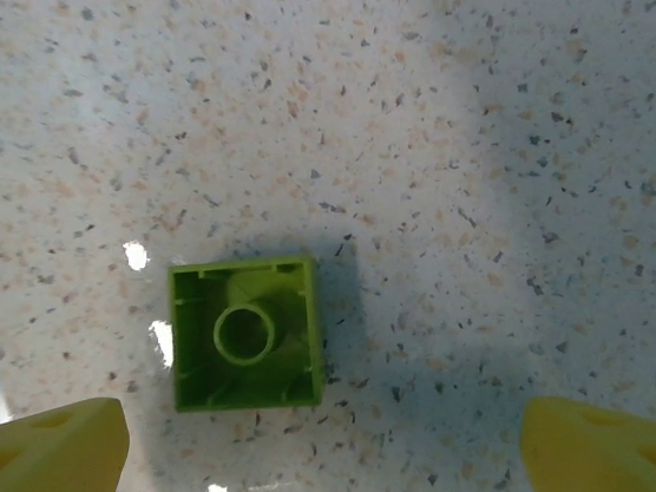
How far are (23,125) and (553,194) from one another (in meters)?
0.146

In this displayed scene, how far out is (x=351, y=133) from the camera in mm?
123

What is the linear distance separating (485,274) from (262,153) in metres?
0.066

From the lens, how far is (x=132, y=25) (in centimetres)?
12.8

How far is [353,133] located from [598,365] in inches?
3.36

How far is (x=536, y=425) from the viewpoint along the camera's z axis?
89 millimetres

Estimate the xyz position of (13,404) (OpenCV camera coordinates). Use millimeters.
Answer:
(-86, 43, 123)

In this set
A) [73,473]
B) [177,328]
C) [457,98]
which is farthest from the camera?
[457,98]

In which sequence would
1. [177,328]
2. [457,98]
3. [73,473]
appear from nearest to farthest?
[73,473] < [177,328] < [457,98]

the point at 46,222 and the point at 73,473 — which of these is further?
the point at 46,222

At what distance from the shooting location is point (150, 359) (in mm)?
122

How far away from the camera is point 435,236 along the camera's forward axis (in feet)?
0.393

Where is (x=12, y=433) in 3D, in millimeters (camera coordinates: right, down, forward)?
(-51, 30, 73)

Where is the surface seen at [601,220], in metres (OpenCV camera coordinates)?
(0.069, -0.007, 0.118)

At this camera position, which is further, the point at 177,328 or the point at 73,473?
the point at 177,328

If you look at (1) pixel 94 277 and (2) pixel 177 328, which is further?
(1) pixel 94 277

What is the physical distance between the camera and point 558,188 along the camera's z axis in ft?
0.391

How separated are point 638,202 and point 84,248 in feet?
0.480

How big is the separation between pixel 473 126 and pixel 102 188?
10.2 cm

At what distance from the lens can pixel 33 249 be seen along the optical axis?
0.126 metres

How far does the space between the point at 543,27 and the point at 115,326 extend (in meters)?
0.139

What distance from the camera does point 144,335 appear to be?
0.122 m

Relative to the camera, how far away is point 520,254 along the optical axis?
0.389 ft
